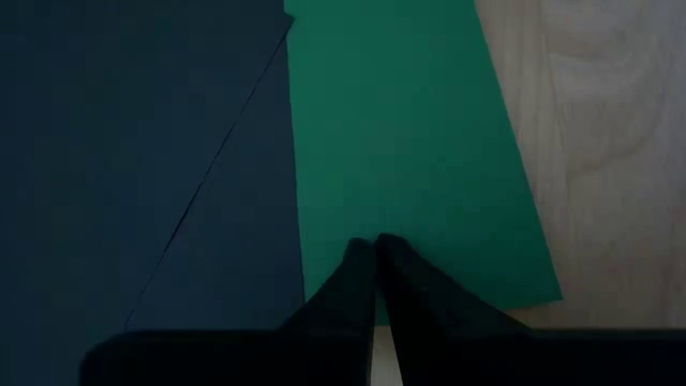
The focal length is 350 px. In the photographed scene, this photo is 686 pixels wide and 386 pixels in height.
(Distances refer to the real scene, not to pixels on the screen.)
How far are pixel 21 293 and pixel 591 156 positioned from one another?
0.21 metres

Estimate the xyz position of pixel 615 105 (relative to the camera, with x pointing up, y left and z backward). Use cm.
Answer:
(2.7, -8.4, -10.6)

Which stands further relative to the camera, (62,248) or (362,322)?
(62,248)

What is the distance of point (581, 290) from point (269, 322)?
9.6 cm

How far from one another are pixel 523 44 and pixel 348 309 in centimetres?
10.3

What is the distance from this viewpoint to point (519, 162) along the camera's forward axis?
11.2cm

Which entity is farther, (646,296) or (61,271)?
(61,271)

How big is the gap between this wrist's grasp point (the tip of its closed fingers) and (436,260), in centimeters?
2.0

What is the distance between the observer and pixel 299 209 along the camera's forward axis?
0.12m

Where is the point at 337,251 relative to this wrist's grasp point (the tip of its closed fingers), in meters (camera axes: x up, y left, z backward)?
(0.000, 0.013, -0.005)

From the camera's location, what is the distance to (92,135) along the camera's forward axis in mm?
127

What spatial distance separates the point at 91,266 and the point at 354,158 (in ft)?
0.34

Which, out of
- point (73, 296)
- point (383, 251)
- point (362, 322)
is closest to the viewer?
point (362, 322)

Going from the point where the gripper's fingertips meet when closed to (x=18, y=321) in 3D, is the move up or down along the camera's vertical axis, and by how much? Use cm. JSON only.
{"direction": "down", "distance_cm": 3.0}

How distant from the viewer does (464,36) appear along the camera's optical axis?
11.5 centimetres

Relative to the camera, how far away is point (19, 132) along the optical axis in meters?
0.14

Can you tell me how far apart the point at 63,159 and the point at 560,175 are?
6.89 inches

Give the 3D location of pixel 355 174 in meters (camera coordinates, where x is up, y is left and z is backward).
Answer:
(0.007, -0.004, -0.119)

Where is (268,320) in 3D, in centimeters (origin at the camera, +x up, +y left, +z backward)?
(-3.9, 2.3, -10.9)

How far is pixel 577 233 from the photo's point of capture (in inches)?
4.17

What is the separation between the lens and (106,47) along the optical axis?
0.13 metres

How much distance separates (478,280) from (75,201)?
0.15 meters

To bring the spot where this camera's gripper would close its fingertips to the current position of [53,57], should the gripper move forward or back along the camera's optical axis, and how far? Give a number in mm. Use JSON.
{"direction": "forward", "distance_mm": 24}

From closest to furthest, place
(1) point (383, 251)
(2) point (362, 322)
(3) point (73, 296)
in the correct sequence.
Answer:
(2) point (362, 322) < (1) point (383, 251) < (3) point (73, 296)

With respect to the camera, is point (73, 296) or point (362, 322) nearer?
point (362, 322)

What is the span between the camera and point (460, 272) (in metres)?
0.11

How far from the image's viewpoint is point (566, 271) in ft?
0.35
